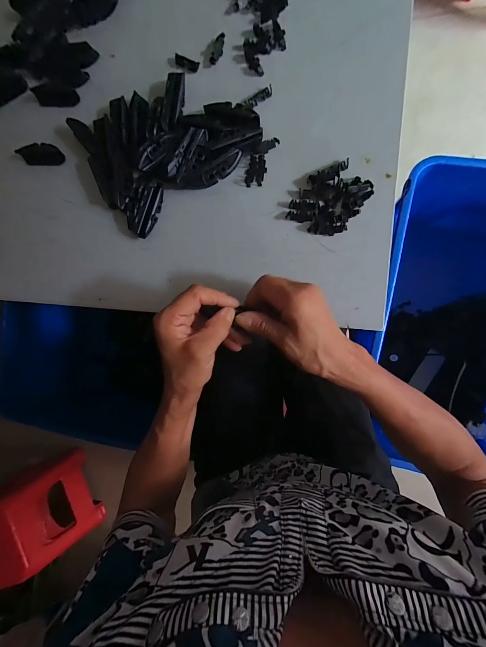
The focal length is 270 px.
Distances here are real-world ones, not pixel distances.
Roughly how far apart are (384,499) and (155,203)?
444 mm

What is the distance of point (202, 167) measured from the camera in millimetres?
332

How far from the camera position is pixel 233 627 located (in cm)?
17.3

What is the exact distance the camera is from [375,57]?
0.31 metres

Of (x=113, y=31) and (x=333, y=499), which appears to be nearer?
(x=333, y=499)

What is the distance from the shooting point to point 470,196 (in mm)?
682

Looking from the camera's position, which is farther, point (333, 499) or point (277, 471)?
point (277, 471)

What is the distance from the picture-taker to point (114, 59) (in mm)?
376

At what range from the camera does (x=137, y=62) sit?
1.218 feet

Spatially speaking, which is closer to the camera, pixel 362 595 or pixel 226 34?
pixel 362 595

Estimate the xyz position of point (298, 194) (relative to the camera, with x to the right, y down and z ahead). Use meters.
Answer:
(0.066, -0.154, 0.327)

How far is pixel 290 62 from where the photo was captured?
0.33 m

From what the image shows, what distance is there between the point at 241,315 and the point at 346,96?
11.47 inches

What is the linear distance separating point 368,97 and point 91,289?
0.42 metres

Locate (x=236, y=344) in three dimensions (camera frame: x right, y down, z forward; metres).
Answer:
(-0.007, 0.022, 0.292)

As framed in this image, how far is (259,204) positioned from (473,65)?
99.5 centimetres

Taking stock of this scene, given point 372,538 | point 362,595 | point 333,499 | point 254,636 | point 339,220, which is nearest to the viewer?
point 254,636

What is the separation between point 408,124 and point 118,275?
0.99 m

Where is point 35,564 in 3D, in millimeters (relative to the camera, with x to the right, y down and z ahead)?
(-621, 722, 821)

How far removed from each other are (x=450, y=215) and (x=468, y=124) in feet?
1.07

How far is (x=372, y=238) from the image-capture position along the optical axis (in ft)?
1.03

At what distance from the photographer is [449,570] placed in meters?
0.20

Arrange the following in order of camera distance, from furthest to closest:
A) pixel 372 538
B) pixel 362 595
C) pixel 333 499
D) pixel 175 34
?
pixel 175 34, pixel 333 499, pixel 372 538, pixel 362 595
